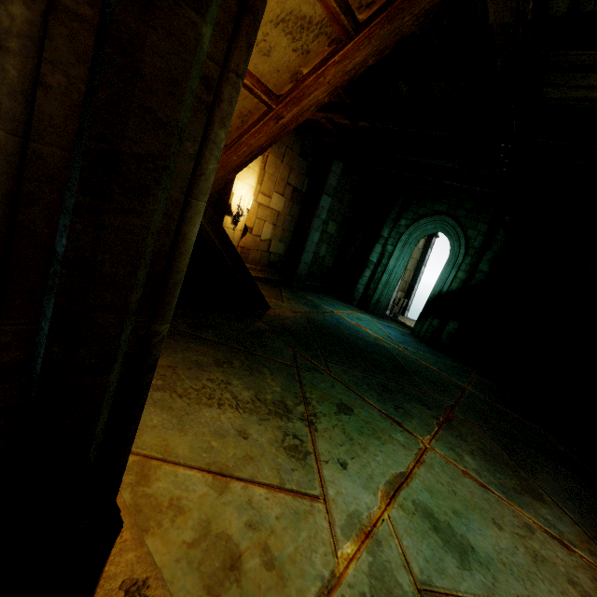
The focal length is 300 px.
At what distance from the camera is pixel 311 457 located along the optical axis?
314 cm

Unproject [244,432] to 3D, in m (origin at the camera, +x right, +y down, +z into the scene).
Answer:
(-0.56, 1.40, 3.12)

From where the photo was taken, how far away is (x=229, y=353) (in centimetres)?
460

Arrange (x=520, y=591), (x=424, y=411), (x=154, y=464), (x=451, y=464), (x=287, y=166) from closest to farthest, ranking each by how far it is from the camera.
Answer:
1. (x=154, y=464)
2. (x=520, y=591)
3. (x=451, y=464)
4. (x=424, y=411)
5. (x=287, y=166)

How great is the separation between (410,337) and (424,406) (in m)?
5.54

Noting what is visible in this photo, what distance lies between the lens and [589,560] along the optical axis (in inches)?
129

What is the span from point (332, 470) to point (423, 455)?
1596 millimetres

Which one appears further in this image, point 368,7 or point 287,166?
point 287,166

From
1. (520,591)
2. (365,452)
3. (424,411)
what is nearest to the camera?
(520,591)

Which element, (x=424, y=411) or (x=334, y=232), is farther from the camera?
(x=334, y=232)

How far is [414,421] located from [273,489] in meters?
3.03

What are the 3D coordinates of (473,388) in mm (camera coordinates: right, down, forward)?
(4514, 2323, 7703)

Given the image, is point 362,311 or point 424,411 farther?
point 362,311

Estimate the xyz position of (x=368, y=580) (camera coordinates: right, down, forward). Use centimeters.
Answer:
(52, 207, 219)

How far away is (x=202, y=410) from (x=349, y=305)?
9344 mm

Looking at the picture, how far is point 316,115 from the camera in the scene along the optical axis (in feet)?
24.0

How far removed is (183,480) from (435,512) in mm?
2542

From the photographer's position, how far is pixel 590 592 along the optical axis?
2855 millimetres

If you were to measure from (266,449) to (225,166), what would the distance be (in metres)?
3.50

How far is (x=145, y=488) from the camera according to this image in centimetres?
220

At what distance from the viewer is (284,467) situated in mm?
2881

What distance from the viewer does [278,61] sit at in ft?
9.53

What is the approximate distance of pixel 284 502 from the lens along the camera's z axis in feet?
8.29
